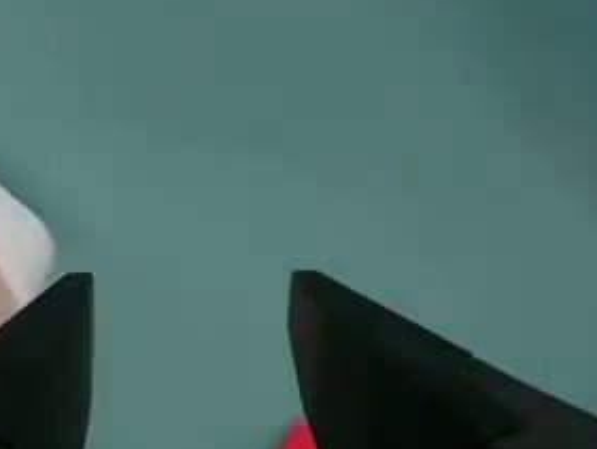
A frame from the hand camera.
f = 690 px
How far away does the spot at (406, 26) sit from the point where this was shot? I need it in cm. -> The spot at (406, 26) sits about 29.9 cm away.
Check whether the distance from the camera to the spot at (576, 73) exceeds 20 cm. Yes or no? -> Yes
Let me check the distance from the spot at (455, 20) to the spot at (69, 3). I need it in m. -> About 0.162 m, straight-line.
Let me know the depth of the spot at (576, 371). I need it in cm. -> Approximately 34.3 cm.
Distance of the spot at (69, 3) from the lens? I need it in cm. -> 28.3 cm, roughly.
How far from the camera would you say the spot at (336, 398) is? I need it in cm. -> Roughly 9.3 cm from the viewpoint.
